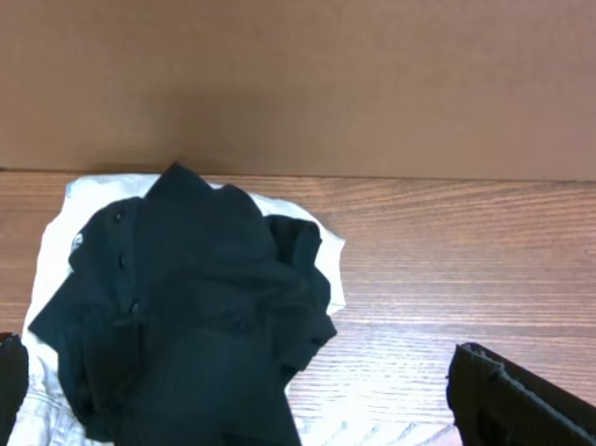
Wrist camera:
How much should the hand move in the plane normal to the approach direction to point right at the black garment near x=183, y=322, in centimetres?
Left 4.0 cm; down 14.2 cm
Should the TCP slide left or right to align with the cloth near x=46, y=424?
Left
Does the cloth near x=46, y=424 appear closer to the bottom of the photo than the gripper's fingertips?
Yes
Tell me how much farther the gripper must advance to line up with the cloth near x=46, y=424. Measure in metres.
Approximately 0.151 m
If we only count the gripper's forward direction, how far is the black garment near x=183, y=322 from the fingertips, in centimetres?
Approximately 17.3 cm
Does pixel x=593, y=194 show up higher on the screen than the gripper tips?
Yes
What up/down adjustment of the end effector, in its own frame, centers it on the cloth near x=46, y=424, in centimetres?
Down 22.3 cm
